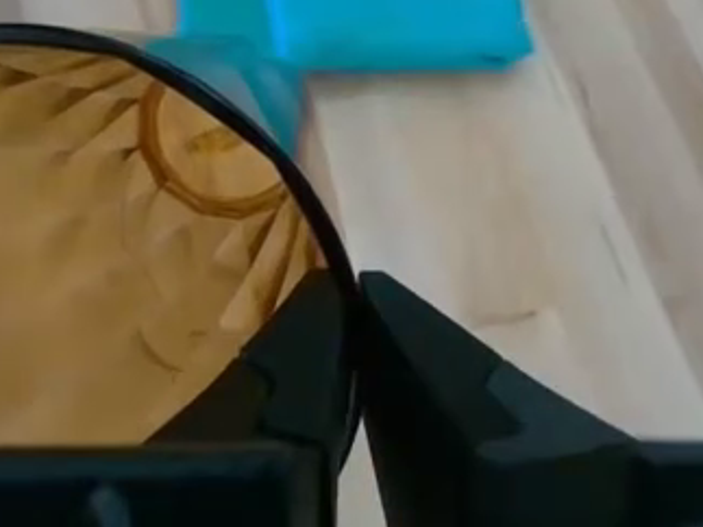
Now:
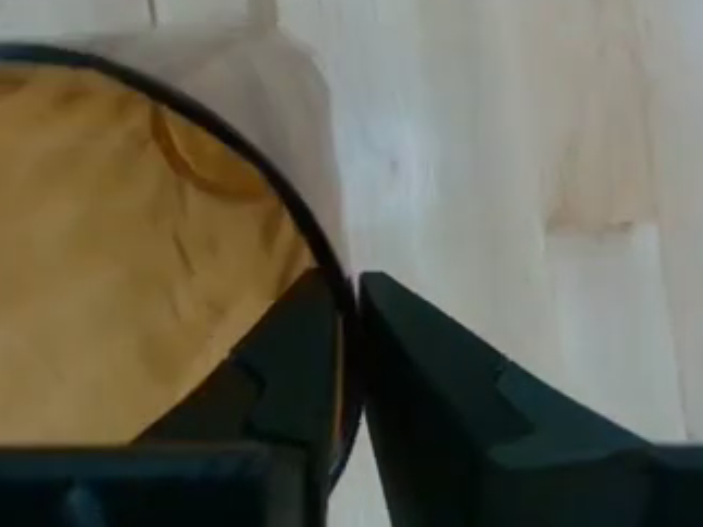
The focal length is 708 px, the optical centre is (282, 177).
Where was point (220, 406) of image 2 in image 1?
on the gripper
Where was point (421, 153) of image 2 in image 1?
hidden
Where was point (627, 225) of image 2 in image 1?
[533, 312]
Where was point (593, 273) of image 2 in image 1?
[514, 355]
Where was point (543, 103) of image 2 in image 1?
[442, 224]
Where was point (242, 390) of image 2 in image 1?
on the gripper
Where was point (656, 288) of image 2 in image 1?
[569, 359]
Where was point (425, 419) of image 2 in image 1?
on the gripper
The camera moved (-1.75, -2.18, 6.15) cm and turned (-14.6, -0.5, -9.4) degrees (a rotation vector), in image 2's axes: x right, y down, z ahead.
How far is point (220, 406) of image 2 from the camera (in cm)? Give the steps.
In image 1: it moves with the camera, so can't triangulate
Depth ≈ 6.5 cm
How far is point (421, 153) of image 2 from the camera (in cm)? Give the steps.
In image 1: hidden, so can't triangulate
Depth ≈ 26.0 cm
